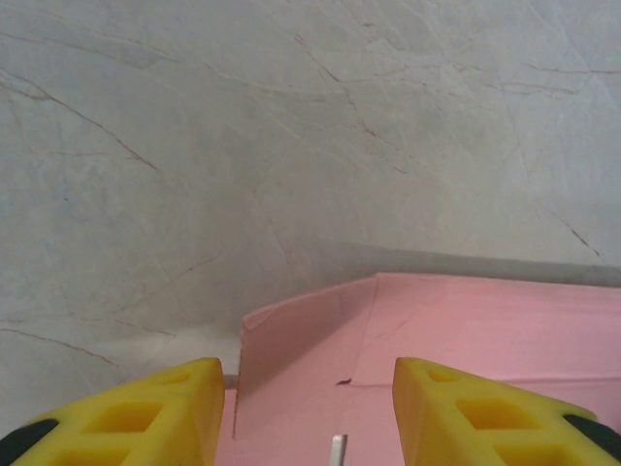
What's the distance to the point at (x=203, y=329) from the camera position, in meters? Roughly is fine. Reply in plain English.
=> The z-distance from the camera to the point at (x=203, y=329) is 0.11 m.
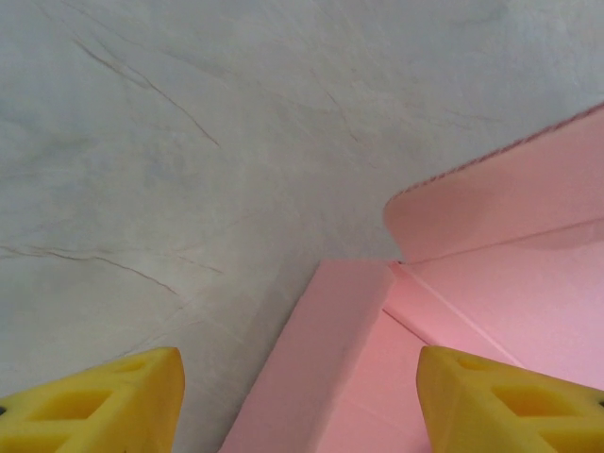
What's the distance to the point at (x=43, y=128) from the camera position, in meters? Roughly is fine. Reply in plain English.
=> The z-distance from the camera to the point at (x=43, y=128) is 0.11 m.
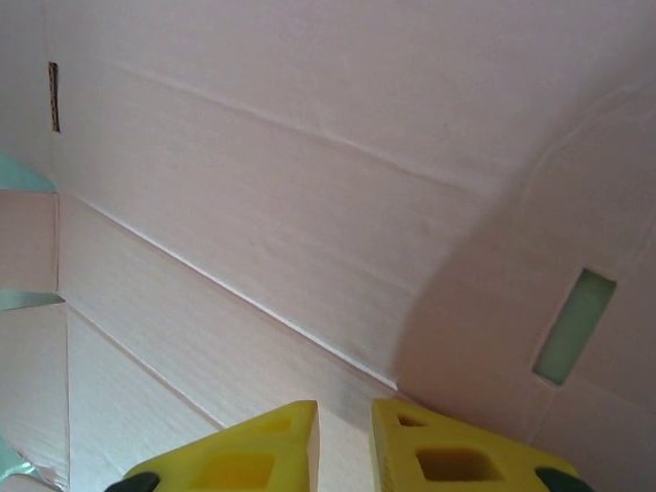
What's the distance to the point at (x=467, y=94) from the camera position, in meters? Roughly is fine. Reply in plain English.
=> The z-distance from the camera to the point at (x=467, y=94) is 0.07 m.
